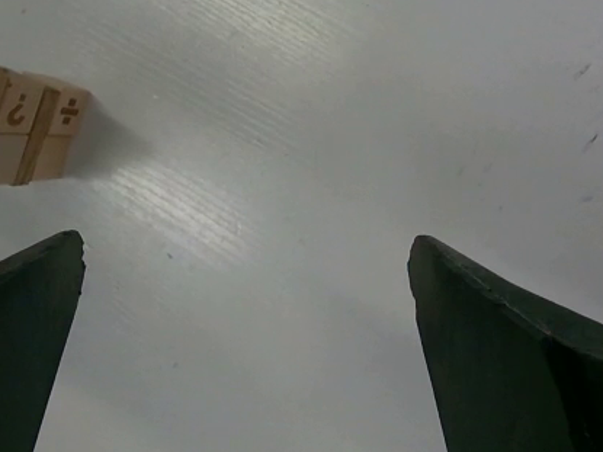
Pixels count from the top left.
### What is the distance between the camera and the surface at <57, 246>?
About 0.130 metres.

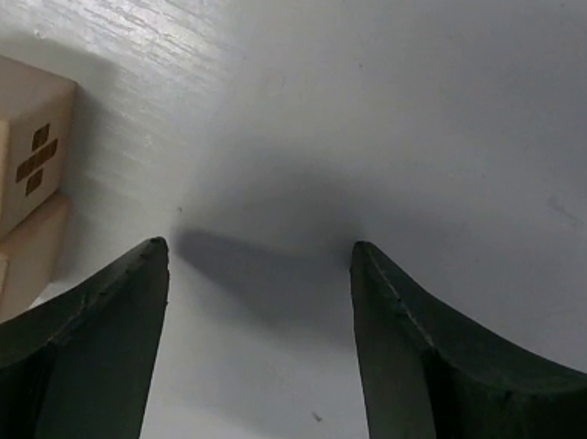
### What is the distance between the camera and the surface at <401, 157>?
About 0.138 metres.

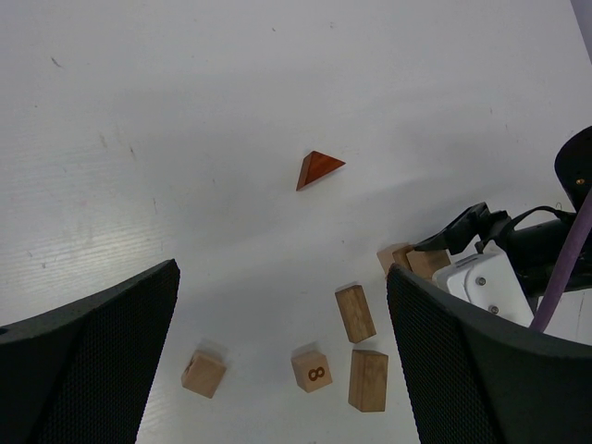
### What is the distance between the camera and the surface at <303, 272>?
About 0.409 metres.

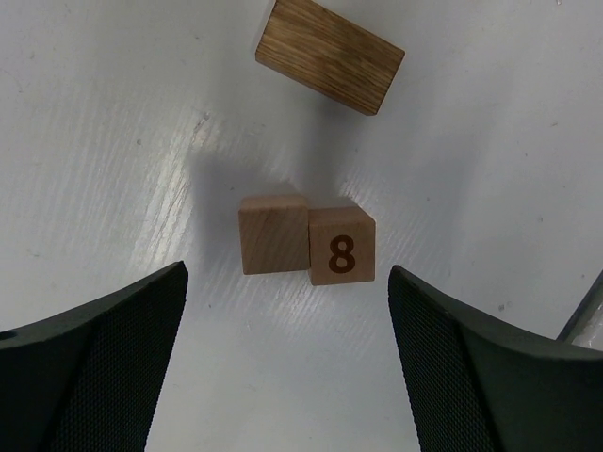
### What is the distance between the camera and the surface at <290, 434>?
About 0.225 metres.

